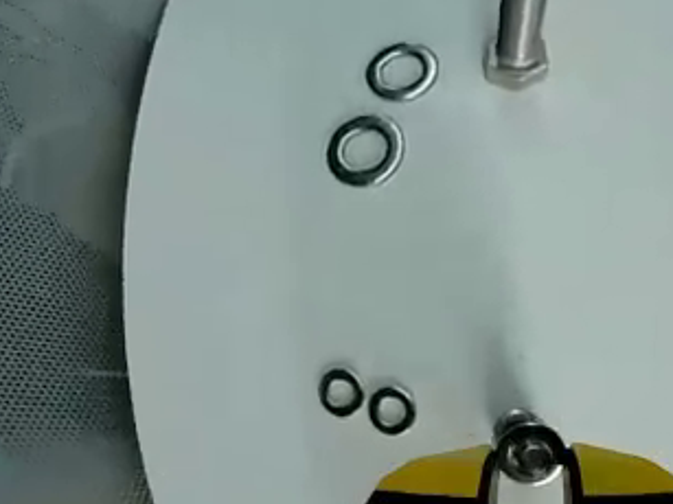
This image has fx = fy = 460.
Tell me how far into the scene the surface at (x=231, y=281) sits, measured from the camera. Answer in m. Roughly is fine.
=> About 0.22 meters from the camera.
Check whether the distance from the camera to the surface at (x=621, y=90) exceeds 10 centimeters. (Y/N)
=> Y
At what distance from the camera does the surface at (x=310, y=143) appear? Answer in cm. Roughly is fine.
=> That's 22 centimeters.
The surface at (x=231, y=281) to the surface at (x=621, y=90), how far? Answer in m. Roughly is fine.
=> 0.21 meters or so.
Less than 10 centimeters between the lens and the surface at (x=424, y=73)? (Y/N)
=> N
